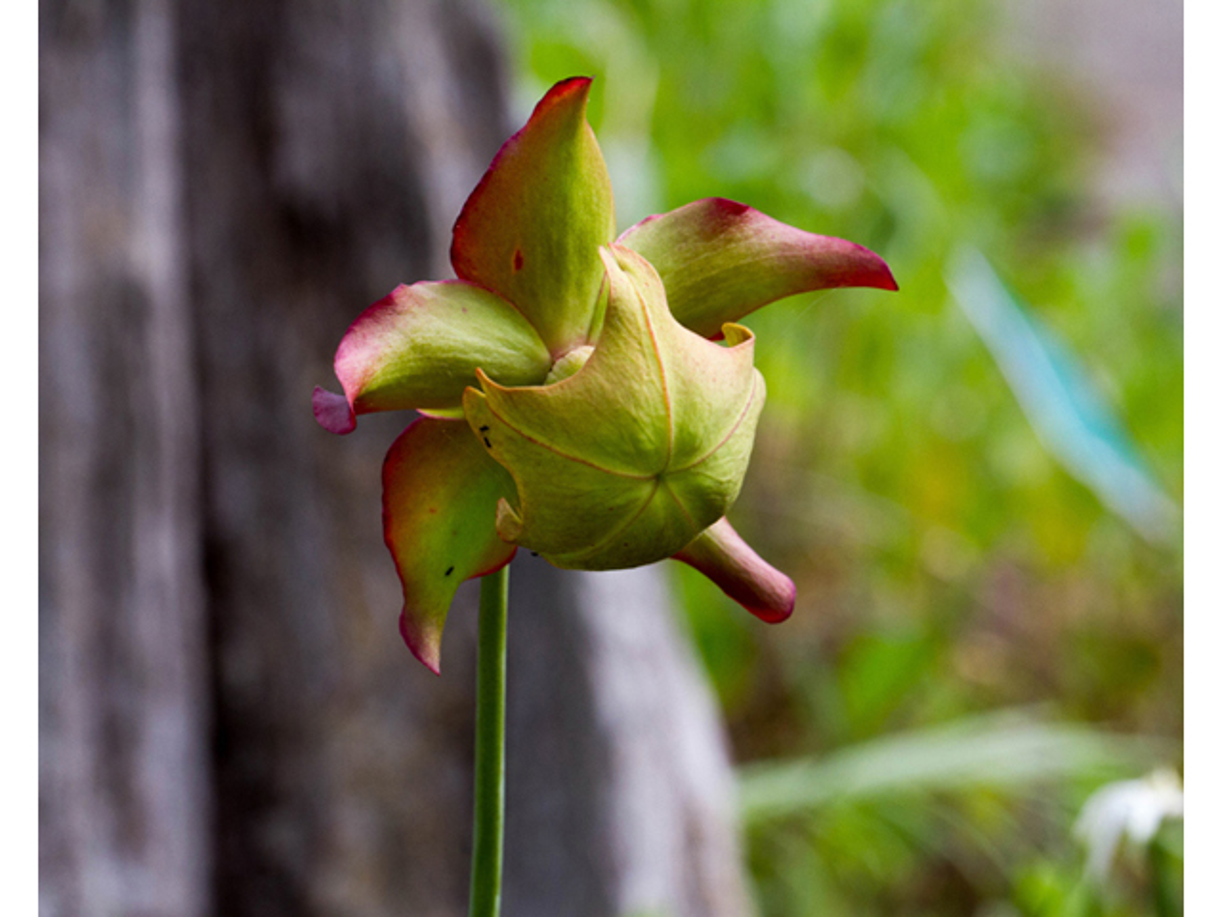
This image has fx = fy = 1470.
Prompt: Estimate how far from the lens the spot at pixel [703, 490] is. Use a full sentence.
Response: The spot at pixel [703, 490] has a depth from the camera of 14.0 centimeters.

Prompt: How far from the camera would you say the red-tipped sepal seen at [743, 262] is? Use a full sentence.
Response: Looking through the camera, the red-tipped sepal seen at [743, 262] is about 15.8 centimeters away.

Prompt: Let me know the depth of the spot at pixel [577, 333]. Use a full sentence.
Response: The picture puts the spot at pixel [577, 333] at a depth of 16.1 centimeters.

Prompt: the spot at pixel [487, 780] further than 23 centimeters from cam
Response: No.

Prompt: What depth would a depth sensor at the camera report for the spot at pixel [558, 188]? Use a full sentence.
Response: The range from the camera to the spot at pixel [558, 188] is 15.6 centimeters.

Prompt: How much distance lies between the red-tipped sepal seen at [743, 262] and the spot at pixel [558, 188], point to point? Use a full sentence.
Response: The red-tipped sepal seen at [743, 262] and the spot at pixel [558, 188] sit about 2.1 centimeters from each other.

